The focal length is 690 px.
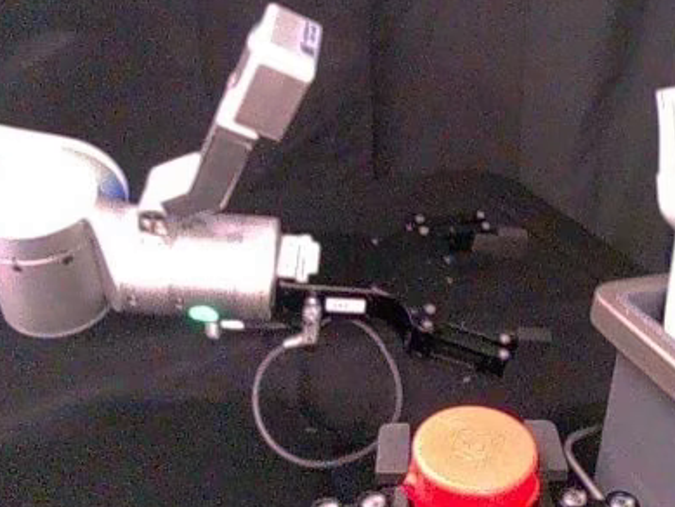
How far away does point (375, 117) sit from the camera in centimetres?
80.8

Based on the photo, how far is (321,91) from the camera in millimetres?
775

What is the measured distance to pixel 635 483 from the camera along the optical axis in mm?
271

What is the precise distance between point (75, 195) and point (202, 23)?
43.4 centimetres

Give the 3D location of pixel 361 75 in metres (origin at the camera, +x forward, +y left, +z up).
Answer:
(0.771, -0.028, 0.203)

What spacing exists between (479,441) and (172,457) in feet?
1.03

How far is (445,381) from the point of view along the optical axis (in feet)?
1.58

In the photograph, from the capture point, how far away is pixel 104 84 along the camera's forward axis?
0.75 metres

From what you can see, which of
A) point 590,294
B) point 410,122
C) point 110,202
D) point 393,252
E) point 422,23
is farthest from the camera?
point 410,122

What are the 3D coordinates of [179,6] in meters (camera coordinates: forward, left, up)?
(0.719, 0.165, 0.259)

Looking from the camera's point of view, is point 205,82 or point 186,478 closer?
point 186,478

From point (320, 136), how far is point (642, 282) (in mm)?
568

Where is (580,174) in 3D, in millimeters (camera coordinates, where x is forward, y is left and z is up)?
(859, -317, 102)

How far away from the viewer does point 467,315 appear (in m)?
0.36

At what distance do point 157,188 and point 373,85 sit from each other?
19.33 inches

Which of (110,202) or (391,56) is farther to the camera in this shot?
(391,56)

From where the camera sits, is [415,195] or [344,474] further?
[415,195]

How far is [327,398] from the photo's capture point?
462 mm

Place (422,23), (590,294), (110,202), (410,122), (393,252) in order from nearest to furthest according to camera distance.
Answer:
(110,202) → (393,252) → (590,294) → (422,23) → (410,122)

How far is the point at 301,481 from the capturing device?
0.40m

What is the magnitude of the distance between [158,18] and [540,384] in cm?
53.3

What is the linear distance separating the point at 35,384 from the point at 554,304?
396 mm

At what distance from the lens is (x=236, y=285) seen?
0.36m
